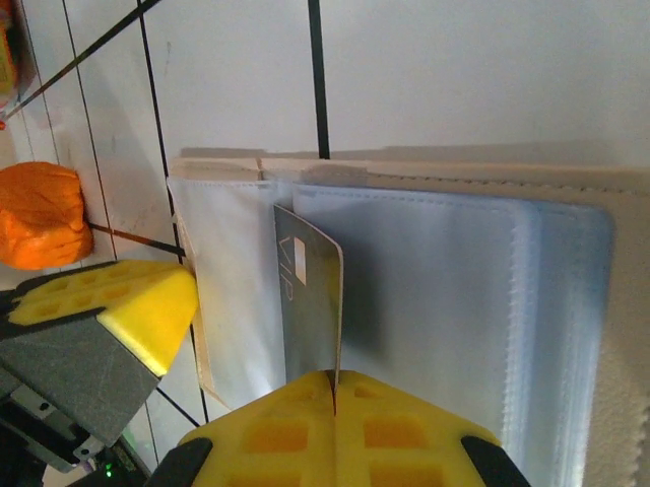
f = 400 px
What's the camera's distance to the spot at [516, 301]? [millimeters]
75 mm
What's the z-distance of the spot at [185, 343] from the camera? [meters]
0.203 m
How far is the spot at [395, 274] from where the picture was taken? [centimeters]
9.5 cm
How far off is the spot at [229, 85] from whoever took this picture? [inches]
5.0 in
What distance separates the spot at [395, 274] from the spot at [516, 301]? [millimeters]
28 mm
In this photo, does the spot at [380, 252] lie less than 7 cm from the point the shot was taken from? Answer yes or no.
no
